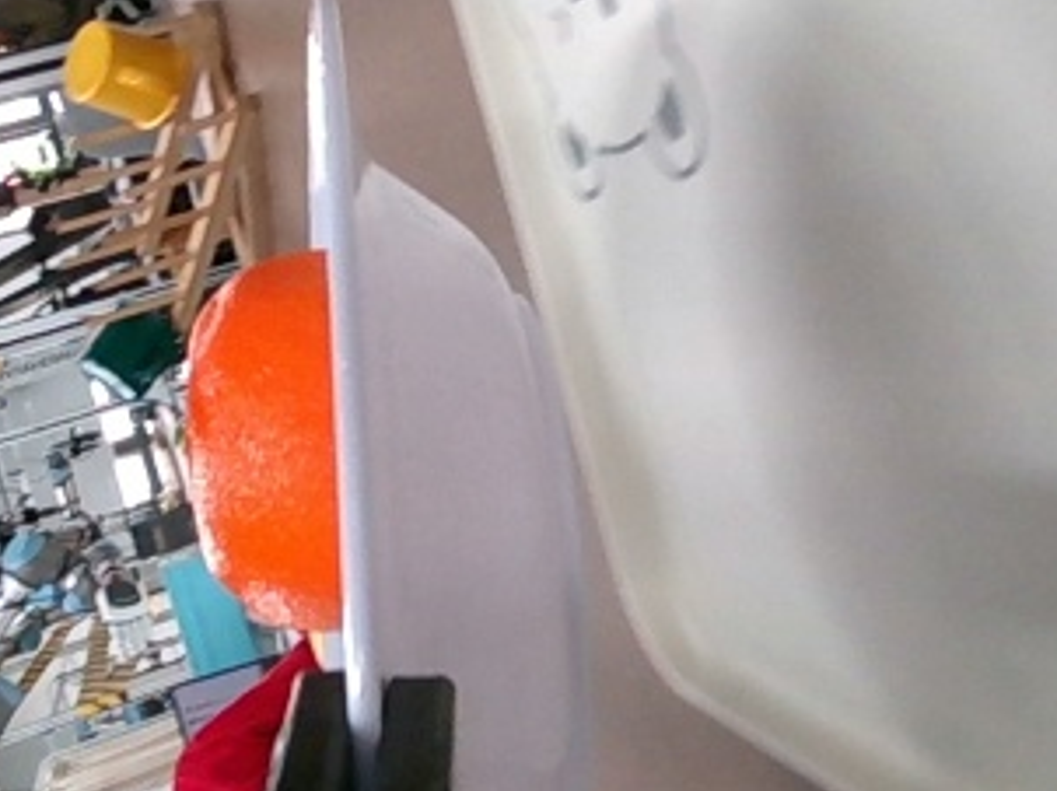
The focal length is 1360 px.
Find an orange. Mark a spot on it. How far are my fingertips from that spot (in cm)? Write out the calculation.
Where the fingertips would meet: pixel (377, 743), depth: about 16.4 cm
Orange: pixel (260, 348), depth: about 23.8 cm
Forward = object depth - fingertip depth = 23.8 - 16.4 = 7.4 cm
Right of the fingertips: about -2.5 cm
Down from the fingertips: about -4.3 cm
Distance = sqrt(forward^2 + right^2 + down^2) = sqrt(7.4^2 + (-2.5)^2 + (-4.3)^2) = 8.9 cm
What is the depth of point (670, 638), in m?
0.42
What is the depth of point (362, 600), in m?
0.15
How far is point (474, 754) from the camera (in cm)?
16.0
